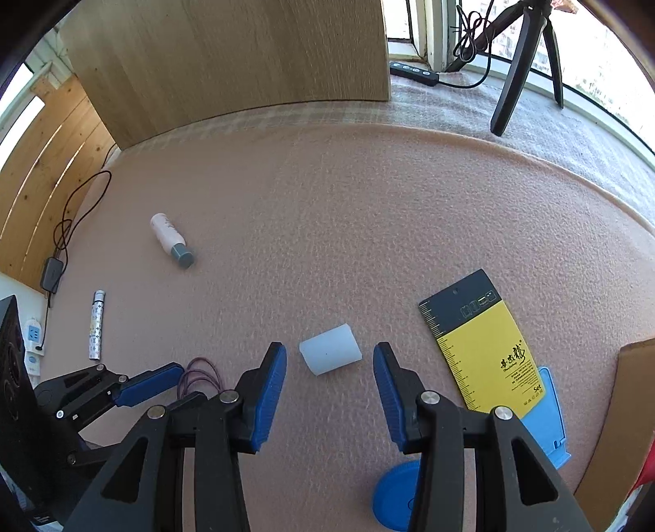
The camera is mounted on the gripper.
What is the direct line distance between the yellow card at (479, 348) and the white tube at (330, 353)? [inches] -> 3.4 in
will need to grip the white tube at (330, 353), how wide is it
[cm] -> 2.1 cm
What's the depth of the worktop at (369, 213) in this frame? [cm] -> 16.7 cm
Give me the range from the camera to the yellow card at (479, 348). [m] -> 0.122 m
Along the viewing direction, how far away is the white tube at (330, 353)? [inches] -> 5.2 in
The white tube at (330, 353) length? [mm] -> 30 mm
